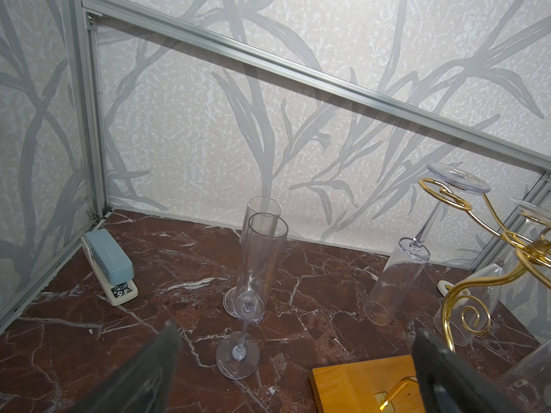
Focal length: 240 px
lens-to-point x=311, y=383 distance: 37.7 cm.
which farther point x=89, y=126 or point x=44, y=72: Point x=89, y=126.
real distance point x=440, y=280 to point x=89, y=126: 96.6 cm.
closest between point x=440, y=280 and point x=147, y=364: Point x=147, y=364.
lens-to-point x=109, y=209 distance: 63.3 cm.
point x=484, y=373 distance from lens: 46.5 cm.
